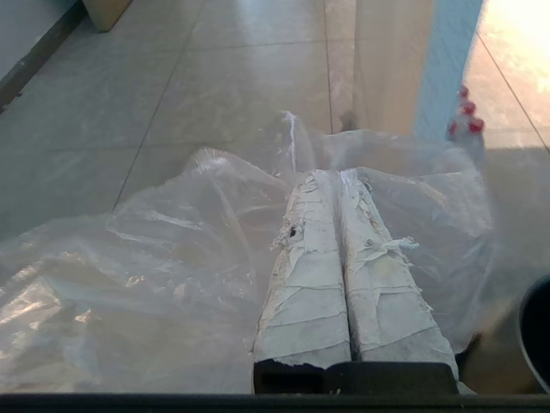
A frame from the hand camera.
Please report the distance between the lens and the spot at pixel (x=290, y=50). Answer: 1509 mm
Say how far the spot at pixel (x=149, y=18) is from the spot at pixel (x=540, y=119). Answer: 1761 mm
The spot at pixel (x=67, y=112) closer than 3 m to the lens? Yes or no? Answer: yes
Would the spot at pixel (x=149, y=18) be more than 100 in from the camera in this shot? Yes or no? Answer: no
